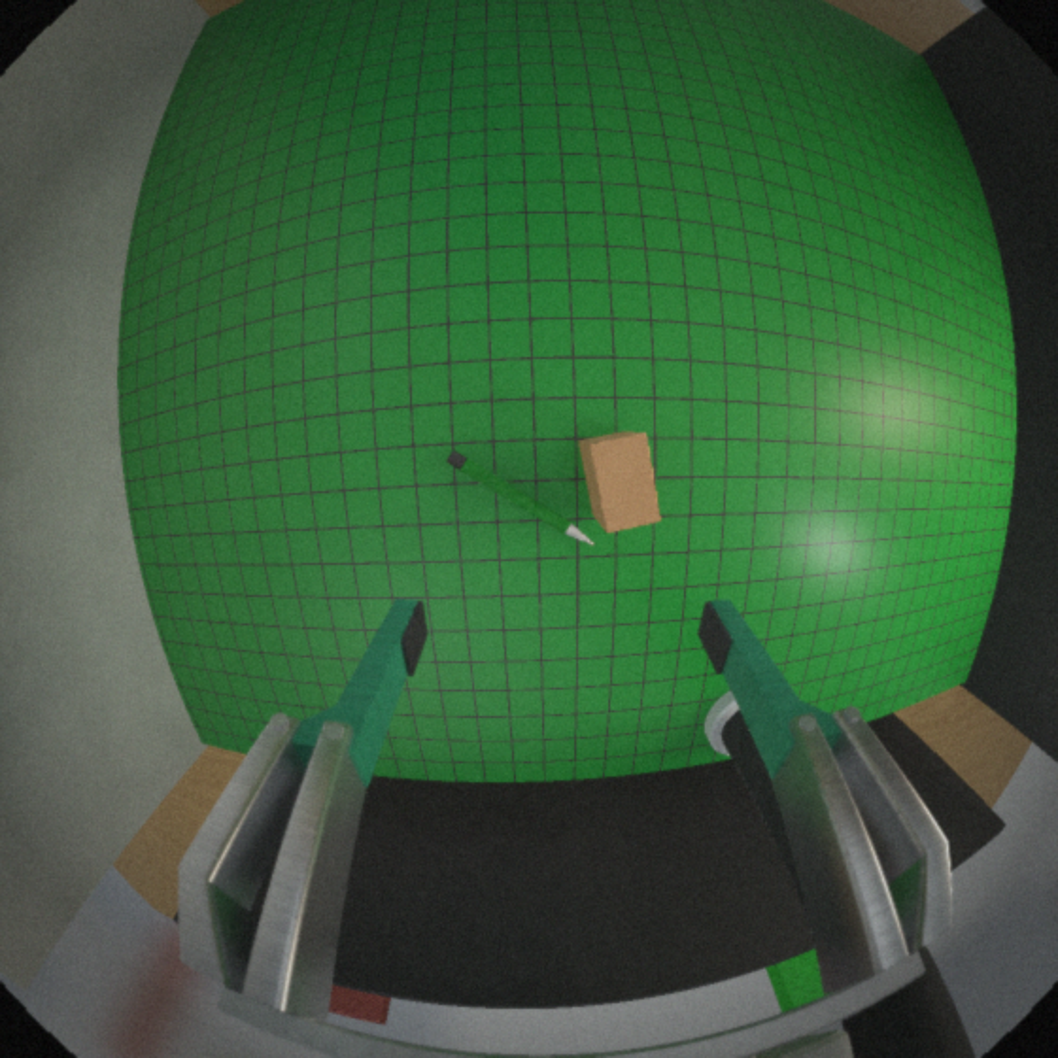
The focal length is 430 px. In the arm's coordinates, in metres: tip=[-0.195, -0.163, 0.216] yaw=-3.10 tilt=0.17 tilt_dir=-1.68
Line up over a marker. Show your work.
Marker: at (514, 495)
Spot straight below the gripper: (542, 501)
Error right in the picture ≈ -0.023 m
Error up in the picture ≈ 0.007 m
Picture right, in the arm's axes = (cos(yaw), sin(yaw)) = (cos(-3.10), sin(-3.10)) = (-0.999, -0.042)
Picture up, in the arm's axes = (-sin(yaw), cos(yaw)) = (0.042, -0.999)
Move = error right × picture right + error up × picture up = -0.023 × (-0.999, -0.042) + 0.007 × (0.042, -0.999) = (0.023, -0.006) m
New position = tip + move = (-0.195, -0.163) + (0.023, -0.006) = (-0.172, -0.169) m
Length of the move = √(0.023² + (-0.006)²) = 0.024 m
Lined up already (within 0.02 m)? 0.024 ≥ 0.02, so no
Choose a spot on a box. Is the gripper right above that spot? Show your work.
Box: at (620, 480)
Spot straight below the gripper: (542, 501)
Error right in the picture ≈ 0.051 m
Error up in the picture ≈ 0.027 m
Picture right, in the arm's axes = (cos(yaw), sin(yaw)) = (cos(-3.10), sin(-3.10)) = (-0.999, -0.042)
Picture up, in the arm's axes = (-sin(yaw), cos(yaw)) = (0.042, -0.999)
Move = error right × picture right + error up × picture up = 0.051 × (-0.999, -0.042) + 0.027 × (0.042, -0.999) = (-0.050, -0.029) m
New position = tip + move = (-0.195, -0.163) + (-0.050, -0.029) = (-0.245, -0.192) m
Length of the move = √((-0.050)² + (-0.029)²) = 0.058 m
Lined up (within 0.02 m)? 0.058 ≥ 0.02, so no
